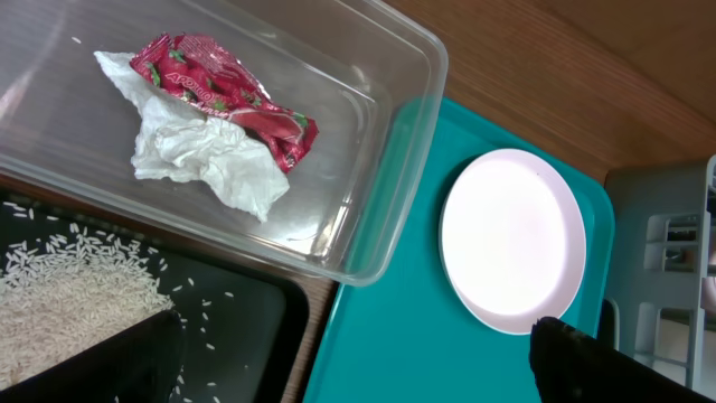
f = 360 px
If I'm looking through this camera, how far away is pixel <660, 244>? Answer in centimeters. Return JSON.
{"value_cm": 38.5}
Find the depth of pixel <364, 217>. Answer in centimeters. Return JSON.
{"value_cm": 32.3}
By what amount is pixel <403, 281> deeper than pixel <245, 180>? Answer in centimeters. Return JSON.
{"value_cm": 6.4}
